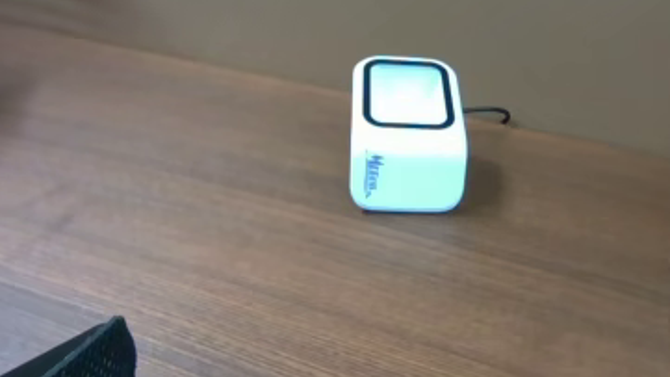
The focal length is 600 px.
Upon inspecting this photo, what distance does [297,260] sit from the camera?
1.386ft

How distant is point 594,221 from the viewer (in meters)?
0.464

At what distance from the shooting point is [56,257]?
42.5 cm

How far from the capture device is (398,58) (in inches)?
20.24

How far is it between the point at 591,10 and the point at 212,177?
1.232ft

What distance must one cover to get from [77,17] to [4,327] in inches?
21.67

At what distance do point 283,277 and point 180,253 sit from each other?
0.242 feet

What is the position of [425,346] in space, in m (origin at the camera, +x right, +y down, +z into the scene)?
(0.054, 0.091, 0.354)

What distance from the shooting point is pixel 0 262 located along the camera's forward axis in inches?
16.52

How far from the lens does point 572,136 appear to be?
59.7 cm

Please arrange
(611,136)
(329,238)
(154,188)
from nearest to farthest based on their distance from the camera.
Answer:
(329,238) → (154,188) → (611,136)

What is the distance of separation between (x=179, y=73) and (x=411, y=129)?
0.364 metres

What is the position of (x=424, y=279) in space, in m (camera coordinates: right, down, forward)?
(0.061, 0.060, 0.404)

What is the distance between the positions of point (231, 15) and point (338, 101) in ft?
0.553

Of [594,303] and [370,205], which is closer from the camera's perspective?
[594,303]

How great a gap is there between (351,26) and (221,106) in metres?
0.161

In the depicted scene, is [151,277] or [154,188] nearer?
[151,277]

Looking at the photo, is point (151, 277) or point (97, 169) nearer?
point (151, 277)

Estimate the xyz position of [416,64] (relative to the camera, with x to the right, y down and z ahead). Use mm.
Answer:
(72, -108, 512)

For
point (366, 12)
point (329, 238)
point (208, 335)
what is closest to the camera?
point (208, 335)

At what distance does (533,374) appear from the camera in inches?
13.15

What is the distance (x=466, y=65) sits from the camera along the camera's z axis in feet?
2.009

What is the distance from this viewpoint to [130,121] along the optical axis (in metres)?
0.603
